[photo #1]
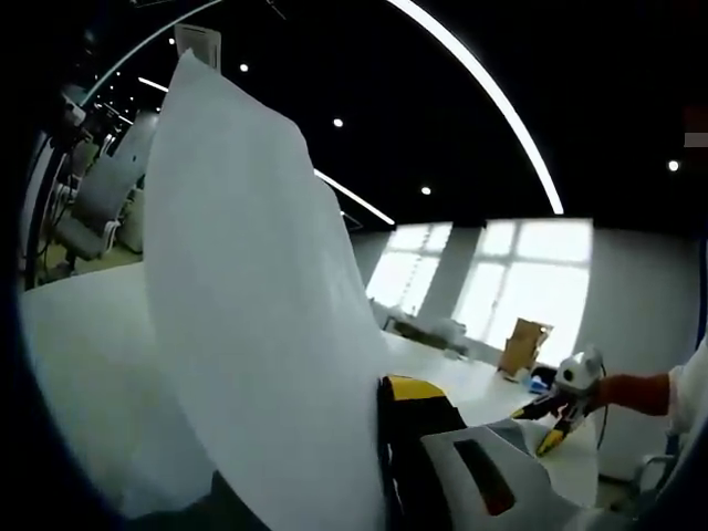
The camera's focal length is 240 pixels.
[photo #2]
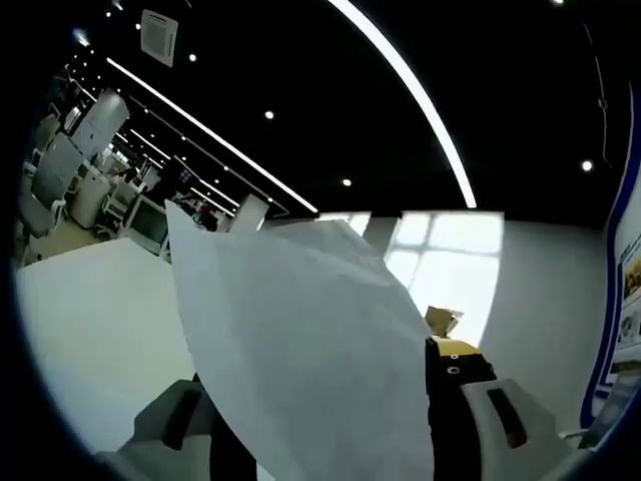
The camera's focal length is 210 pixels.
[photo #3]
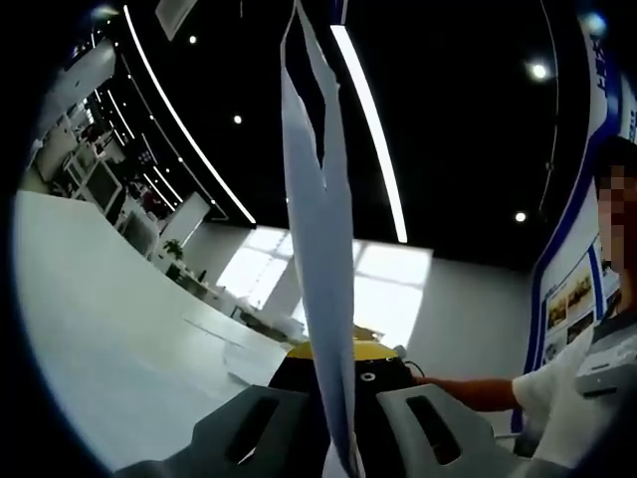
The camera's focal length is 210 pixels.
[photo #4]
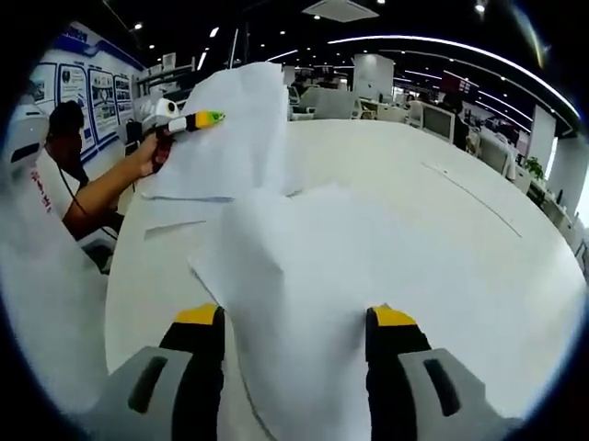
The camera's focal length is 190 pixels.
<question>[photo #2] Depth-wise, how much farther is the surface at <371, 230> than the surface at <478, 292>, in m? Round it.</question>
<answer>Around 1.7 m, I think.</answer>
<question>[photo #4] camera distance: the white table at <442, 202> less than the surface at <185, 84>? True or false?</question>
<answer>true</answer>
